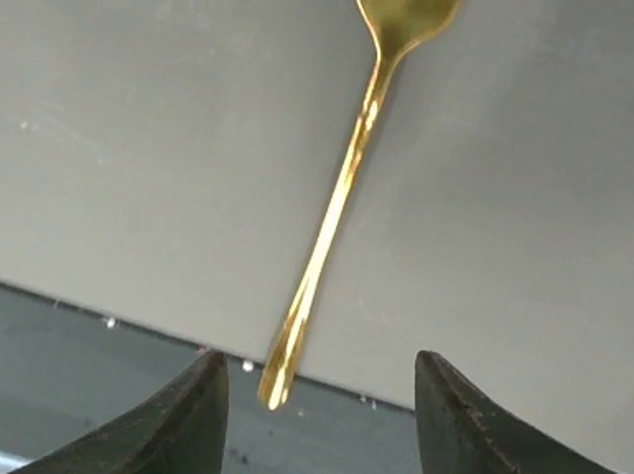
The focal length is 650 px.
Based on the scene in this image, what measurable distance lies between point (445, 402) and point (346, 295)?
0.352ft

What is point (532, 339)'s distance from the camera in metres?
0.219

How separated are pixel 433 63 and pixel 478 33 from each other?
0.50 inches

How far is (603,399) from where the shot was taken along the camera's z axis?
23.4 centimetres

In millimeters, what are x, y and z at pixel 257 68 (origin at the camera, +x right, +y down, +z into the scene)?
(-15, -43, 169)

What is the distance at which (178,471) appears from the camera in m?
0.096

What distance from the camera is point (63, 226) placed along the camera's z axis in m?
0.214

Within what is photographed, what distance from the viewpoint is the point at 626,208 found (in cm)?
18.0

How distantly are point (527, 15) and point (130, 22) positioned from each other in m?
0.096

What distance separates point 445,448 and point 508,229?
0.097 meters

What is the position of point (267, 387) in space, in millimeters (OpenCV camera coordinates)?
(-19, 59, 252)

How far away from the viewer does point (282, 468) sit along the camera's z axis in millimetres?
286

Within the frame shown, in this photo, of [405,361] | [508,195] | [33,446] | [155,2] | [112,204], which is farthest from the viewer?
[33,446]

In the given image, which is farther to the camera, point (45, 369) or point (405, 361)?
point (45, 369)

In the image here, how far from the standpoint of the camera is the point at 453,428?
10.1 cm

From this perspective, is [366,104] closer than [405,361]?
Yes

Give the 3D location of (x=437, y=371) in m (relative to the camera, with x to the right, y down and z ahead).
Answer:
(0.024, 0.027, 0.126)

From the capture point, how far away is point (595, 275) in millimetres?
197

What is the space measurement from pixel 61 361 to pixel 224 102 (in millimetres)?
140

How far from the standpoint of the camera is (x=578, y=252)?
0.192 meters

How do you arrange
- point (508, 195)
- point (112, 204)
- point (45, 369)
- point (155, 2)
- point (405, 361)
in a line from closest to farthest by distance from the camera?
point (155, 2) → point (508, 195) → point (112, 204) → point (405, 361) → point (45, 369)

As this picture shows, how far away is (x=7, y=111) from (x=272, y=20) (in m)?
0.084

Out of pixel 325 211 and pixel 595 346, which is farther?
pixel 595 346
